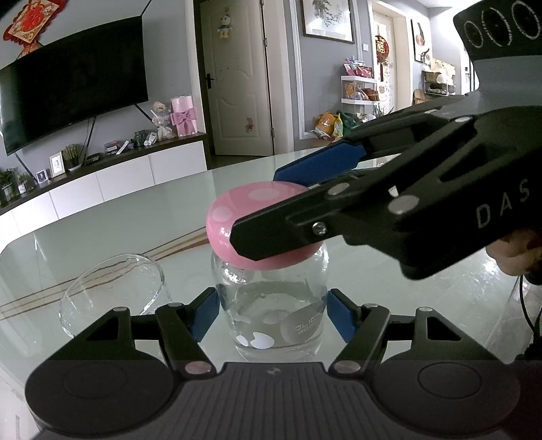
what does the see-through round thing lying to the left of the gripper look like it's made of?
clear glass or plastic
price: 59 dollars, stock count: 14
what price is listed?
59 dollars
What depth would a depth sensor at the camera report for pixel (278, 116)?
The depth is 2.04 m.
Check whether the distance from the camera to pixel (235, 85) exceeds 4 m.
No
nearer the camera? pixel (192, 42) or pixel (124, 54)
pixel (124, 54)
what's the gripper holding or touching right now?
its black jaws are at the pink top of a clear faceted container, and seem to be holding or touching it.
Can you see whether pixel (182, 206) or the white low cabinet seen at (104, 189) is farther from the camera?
The white low cabinet seen at (104, 189), by depth.
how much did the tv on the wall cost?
i can't tell what the tv cost from a photo.
